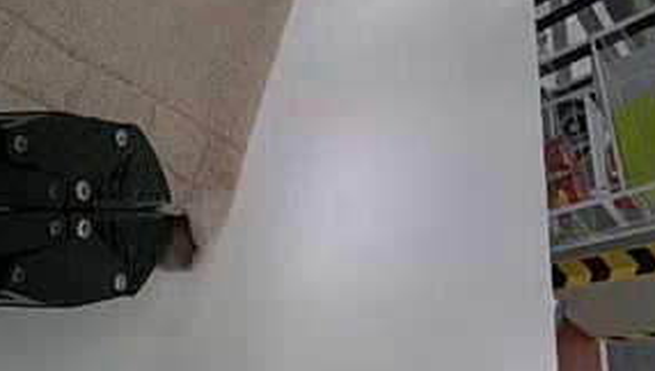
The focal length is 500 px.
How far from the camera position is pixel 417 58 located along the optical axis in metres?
0.46

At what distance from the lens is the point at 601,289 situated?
2.28m

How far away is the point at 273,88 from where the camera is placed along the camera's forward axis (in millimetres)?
311

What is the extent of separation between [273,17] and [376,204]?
0.14 m

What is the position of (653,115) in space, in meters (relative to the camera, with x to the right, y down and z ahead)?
(1.042, -0.223, 1.567)

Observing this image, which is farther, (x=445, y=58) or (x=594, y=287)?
(x=594, y=287)

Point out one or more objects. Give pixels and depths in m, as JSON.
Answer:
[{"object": "towel", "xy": [131, 37], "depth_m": 0.248}]

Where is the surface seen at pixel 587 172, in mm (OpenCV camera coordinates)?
(1085, -52, 2051)

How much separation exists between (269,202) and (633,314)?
268.8 centimetres

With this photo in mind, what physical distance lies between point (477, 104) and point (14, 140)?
460 millimetres

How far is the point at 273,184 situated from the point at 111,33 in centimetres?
11.2

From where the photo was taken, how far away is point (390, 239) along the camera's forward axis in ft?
1.14

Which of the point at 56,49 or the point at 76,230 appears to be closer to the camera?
the point at 76,230

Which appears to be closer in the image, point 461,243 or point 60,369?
point 60,369

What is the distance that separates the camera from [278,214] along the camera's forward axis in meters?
0.28

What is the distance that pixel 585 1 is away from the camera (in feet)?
7.79

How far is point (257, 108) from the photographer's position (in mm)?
287

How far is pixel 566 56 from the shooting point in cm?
211.7
